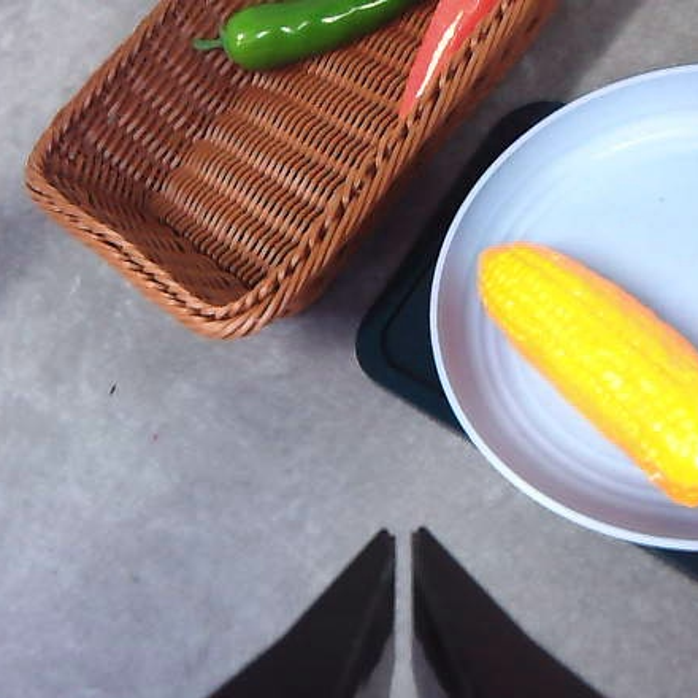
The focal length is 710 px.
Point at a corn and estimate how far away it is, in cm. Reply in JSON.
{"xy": [621, 365], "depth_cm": 24.9}
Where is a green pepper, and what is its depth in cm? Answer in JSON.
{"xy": [268, 35], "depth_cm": 38.4}
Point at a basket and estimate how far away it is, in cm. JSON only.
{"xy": [222, 183], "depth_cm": 39.3}
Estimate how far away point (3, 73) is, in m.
0.524
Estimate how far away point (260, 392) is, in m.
0.350
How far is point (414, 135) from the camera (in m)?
0.298
